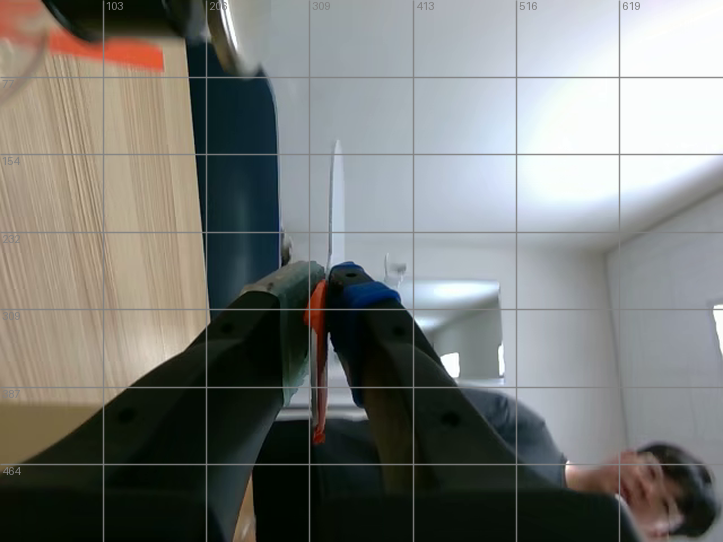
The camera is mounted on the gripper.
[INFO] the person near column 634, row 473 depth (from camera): 0.9 m
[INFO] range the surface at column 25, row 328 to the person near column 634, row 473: 1.1 m
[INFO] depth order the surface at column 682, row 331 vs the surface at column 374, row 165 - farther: the surface at column 682, row 331
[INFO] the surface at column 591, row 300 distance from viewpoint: 2.7 m
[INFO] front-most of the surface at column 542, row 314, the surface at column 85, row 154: the surface at column 85, row 154
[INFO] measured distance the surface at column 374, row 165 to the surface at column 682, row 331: 1.8 m
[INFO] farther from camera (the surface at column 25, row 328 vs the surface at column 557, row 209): the surface at column 557, row 209
